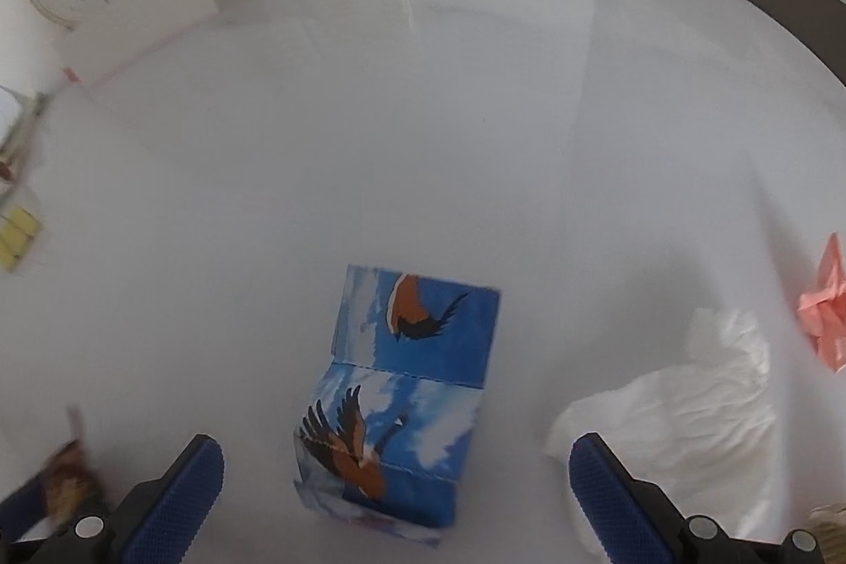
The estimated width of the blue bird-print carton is 47 mm.
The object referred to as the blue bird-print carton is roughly 74 mm long.
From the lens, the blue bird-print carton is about 114 mm away.
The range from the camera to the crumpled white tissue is 115 mm.
